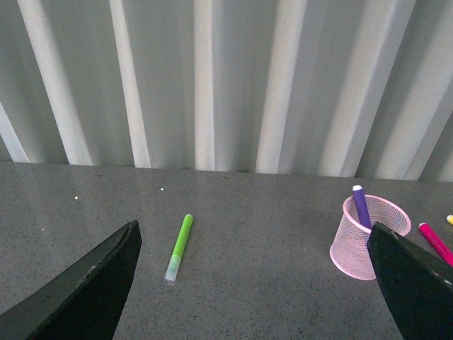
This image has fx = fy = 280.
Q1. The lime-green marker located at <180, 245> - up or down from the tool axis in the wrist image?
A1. down

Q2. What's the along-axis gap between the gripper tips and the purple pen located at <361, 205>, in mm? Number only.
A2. 260

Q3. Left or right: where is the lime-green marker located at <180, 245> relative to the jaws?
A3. left

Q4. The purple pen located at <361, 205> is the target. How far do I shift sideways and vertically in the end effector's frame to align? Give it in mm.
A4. right by 192 and down by 180

